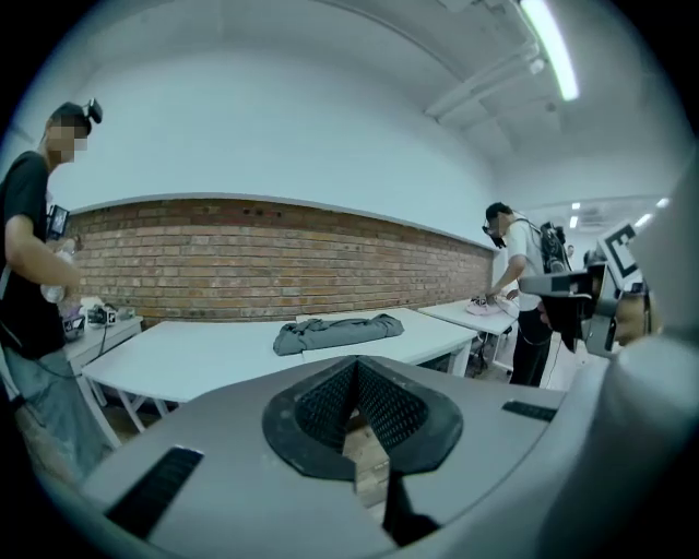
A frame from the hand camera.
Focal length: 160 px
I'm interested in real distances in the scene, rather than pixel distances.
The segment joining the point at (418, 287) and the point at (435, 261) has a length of 0.3 meters.
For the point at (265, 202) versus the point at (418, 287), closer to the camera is the point at (265, 202).
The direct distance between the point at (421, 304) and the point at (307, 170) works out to 1.4 meters.
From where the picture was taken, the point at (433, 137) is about 1.3 meters away.
